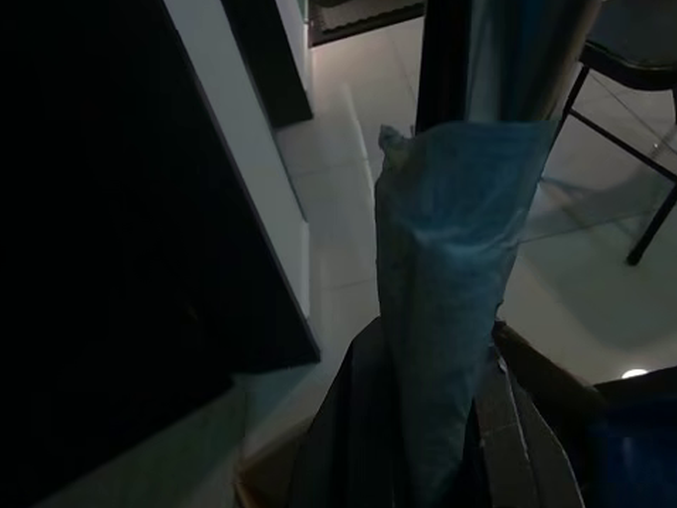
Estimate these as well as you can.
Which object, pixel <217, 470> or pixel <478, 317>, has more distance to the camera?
pixel <217, 470>
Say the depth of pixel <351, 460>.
~65 mm
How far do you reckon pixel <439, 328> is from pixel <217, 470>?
~1029 mm
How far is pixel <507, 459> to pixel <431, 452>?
~9 mm
